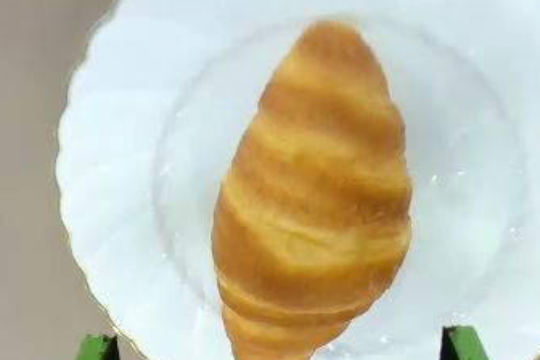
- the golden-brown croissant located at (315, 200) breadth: 6.4 cm
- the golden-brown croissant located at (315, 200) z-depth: 17.8 cm
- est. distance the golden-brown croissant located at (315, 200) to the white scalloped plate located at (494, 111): 7.4 cm
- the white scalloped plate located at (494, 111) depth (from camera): 19.2 cm
